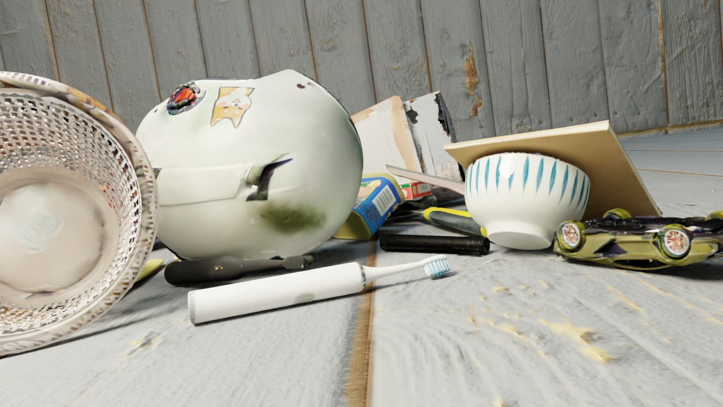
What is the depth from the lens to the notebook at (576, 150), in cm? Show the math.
Edge pixels: (444, 146), (661, 213)
Real size across the line of sight ≈ 23.0 cm
Size in pixels = √((661 - 444)² + (213 - 146)²) = 227 px
Focal length ≈ 520 px
Distance = focal length · real size / size in pixels = 520 · 23.0 / 227 = 52.7 cm
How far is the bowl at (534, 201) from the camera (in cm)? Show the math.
Edge pixels: (464, 195), (589, 195)
Real size across the line of sight ≈ 12.1 cm
Size in pixels = 589 - 464 = 125 px
Distance = focal length · real size / size in pixels = 520 · 12.1 / 125 = 50.3 cm
